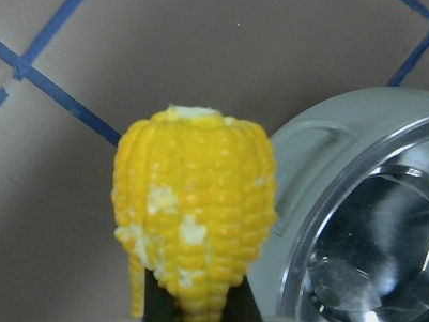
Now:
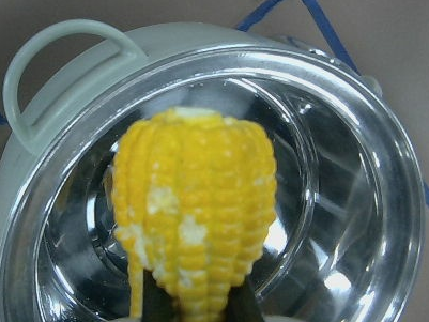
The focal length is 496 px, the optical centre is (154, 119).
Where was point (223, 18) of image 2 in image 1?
[377, 76]
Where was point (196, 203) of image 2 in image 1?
moved
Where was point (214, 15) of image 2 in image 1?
[369, 75]
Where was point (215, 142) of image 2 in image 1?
moved
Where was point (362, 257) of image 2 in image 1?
out of view
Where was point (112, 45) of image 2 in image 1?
[319, 133]
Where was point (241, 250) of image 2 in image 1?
moved
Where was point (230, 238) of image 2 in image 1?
moved
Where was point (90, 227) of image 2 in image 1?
[310, 286]
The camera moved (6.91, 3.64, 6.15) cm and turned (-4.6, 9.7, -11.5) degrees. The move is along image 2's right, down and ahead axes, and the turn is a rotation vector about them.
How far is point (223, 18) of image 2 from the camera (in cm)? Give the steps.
Same point in image 1: (377, 76)
Lens distortion: small
Without the rotation = (377, 76) rotated by (4.6, -9.7, 11.5) degrees = (292, 74)
Disparity in x = 292 - 223 = 69 px
Pixels from centre = 292 - 154 = 138 px
Depth = (focal length × move right - pixels from centre × move ahead) / disparity = (496 × 6.91 - 138 × 6.15) / 69 = (3427.36 - 848.7) / 69 = 2578.66 / 69 = 37.4 cm
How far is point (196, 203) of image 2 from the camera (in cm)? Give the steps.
Same point in image 1: it moved, so can't triangulate
Estimated depth ≈ 12.7 cm
